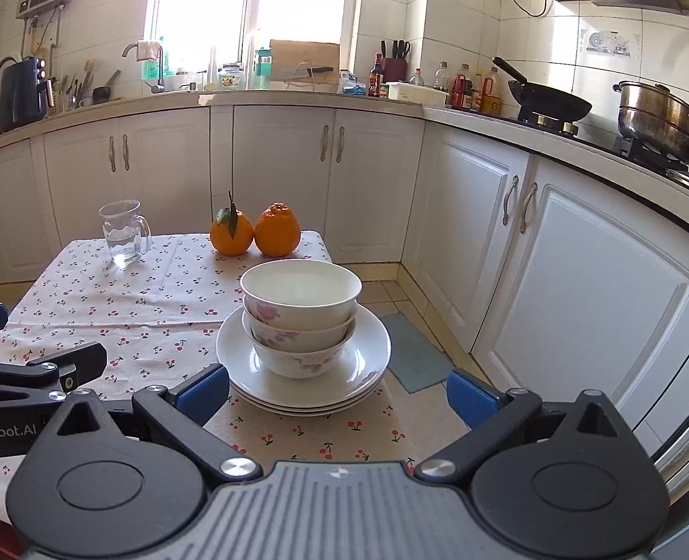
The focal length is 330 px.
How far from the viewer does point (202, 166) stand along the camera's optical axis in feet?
3.87

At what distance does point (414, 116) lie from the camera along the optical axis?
1.24 meters

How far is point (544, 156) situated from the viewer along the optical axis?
0.72 meters

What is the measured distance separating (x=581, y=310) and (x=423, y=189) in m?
0.88

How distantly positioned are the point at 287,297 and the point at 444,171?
3.482ft

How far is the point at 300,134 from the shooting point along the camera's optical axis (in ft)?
3.99

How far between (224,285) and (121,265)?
0.721 feet

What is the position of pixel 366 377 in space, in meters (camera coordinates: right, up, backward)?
(0.022, -0.097, -0.328)

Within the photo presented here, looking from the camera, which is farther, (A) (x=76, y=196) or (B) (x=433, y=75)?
(B) (x=433, y=75)

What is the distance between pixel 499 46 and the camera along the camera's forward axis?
135.8 centimetres

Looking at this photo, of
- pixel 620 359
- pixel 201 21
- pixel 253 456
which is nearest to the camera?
pixel 253 456

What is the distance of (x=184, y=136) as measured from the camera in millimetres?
1097

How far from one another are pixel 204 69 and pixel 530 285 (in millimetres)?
1722

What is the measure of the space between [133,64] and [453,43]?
5.308ft

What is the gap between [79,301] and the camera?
0.41 metres

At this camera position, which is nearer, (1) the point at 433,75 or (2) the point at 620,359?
(2) the point at 620,359

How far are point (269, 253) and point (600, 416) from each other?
572 mm

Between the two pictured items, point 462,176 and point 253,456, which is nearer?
point 253,456

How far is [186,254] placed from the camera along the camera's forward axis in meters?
0.58

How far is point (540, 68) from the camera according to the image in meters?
1.15

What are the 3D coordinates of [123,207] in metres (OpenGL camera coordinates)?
(-0.406, 0.138, -0.521)

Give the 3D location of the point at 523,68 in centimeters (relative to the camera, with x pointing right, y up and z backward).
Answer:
(87.4, 103.9, -124.5)

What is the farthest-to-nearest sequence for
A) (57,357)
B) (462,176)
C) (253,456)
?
(462,176), (253,456), (57,357)
